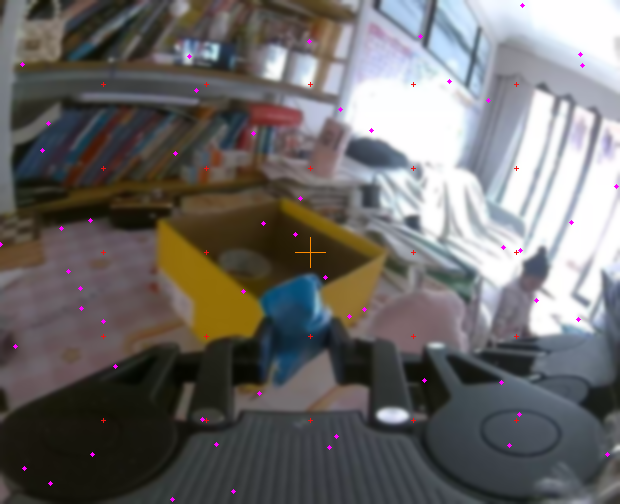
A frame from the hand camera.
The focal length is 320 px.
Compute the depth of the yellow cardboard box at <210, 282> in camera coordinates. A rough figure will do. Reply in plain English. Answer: It's roughly 13 inches from the lens.
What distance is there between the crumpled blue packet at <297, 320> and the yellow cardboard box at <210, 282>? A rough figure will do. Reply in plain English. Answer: Straight line: 8 inches.
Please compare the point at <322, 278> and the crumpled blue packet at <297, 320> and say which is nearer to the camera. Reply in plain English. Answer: The crumpled blue packet at <297, 320> is closest.
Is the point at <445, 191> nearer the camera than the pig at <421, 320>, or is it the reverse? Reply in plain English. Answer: The nearer one is the pig at <421, 320>.
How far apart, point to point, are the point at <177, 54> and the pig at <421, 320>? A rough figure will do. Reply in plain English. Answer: It's about 28 inches.
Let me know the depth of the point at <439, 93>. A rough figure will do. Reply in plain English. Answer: That's 80 inches.
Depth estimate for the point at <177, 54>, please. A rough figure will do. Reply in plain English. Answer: It's 22 inches away.
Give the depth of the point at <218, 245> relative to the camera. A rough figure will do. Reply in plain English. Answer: That's 18 inches.
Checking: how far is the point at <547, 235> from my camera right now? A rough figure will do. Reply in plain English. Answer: The point at <547, 235> sits about 121 inches away.
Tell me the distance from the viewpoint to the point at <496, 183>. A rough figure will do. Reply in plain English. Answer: Close to 127 inches.
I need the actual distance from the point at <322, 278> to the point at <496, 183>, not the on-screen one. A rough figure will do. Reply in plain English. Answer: It comes to 141 inches.
